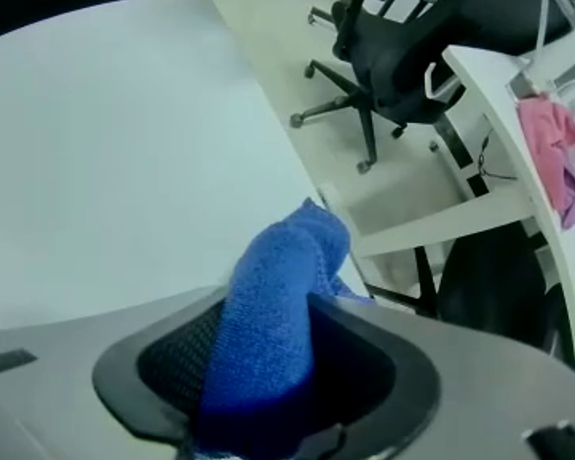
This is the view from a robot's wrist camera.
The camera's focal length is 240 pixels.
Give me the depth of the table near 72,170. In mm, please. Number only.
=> 108
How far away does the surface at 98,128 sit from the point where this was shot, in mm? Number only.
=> 115
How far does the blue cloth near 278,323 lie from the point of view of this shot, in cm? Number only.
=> 8.5
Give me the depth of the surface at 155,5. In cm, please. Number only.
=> 14.0
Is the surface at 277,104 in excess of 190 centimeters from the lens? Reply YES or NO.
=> NO
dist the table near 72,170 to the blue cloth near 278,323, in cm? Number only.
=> 13.8
